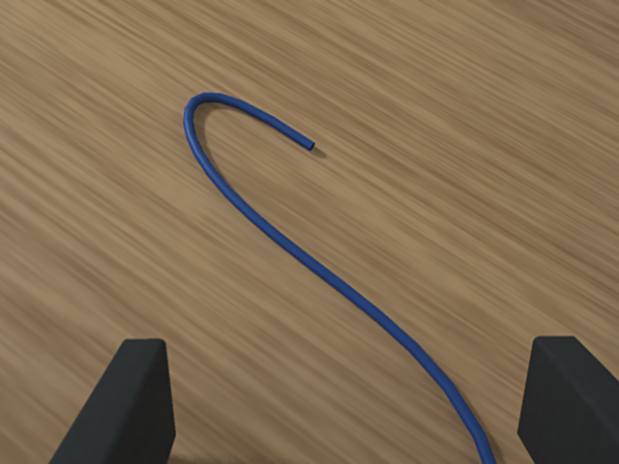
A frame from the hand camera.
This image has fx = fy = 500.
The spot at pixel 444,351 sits 13.4 centimetres from the camera.
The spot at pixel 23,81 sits 15.3 centimetres from the camera.
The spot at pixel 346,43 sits 19.4 centimetres from the camera.
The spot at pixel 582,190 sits 17.6 centimetres from the camera.
